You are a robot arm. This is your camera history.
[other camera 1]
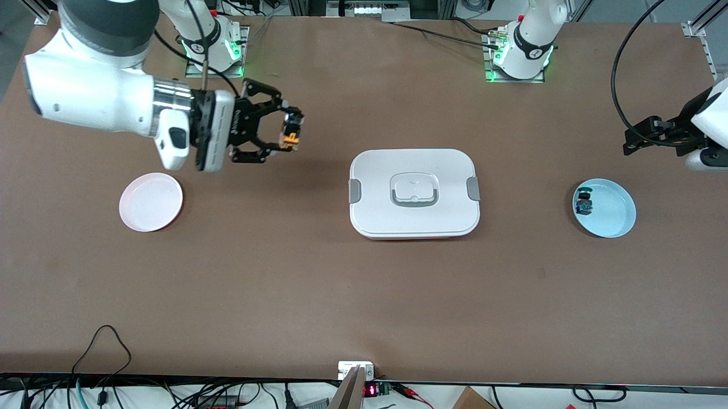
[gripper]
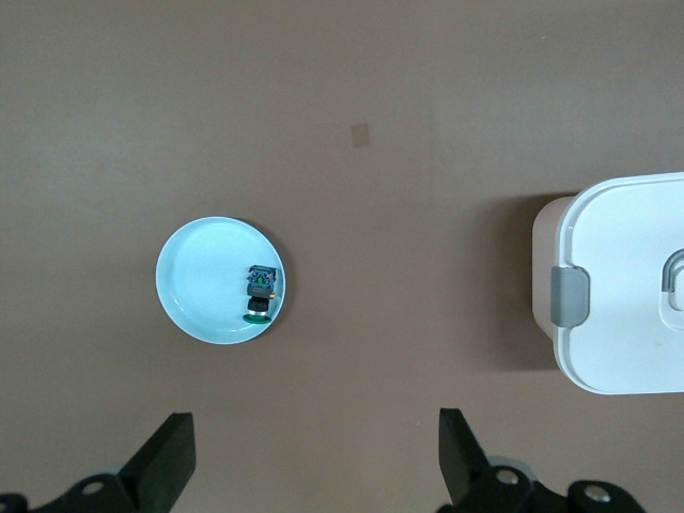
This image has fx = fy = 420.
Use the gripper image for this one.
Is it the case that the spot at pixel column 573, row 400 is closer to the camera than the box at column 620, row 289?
no
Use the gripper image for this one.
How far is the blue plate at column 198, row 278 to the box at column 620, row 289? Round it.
53cm
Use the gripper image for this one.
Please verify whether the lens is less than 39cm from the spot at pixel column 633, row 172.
no
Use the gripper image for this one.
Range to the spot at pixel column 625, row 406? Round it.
61cm
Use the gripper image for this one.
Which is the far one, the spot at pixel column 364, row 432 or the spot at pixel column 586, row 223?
the spot at pixel column 364, row 432
